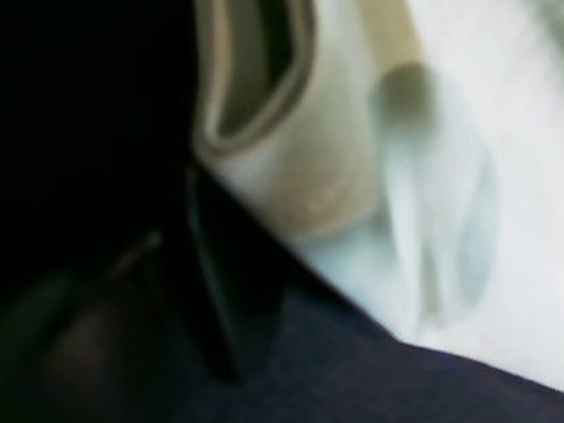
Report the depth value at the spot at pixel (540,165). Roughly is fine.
about 13 cm
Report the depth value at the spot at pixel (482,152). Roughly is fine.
about 12 cm
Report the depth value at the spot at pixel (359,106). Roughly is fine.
about 11 cm
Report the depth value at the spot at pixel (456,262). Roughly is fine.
about 12 cm
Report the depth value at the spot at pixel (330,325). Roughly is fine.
about 12 cm
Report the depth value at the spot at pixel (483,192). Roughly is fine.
about 12 cm
